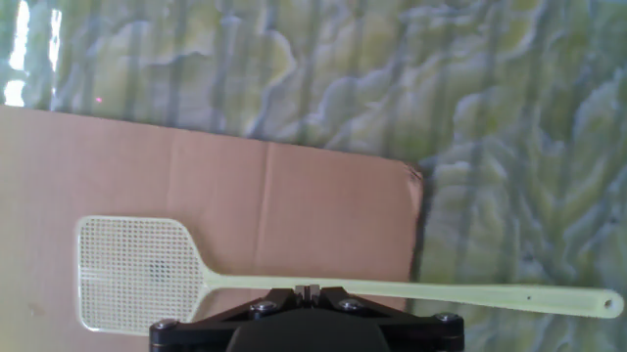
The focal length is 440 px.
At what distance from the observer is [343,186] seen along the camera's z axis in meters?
0.30

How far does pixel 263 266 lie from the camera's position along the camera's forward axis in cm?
30.9
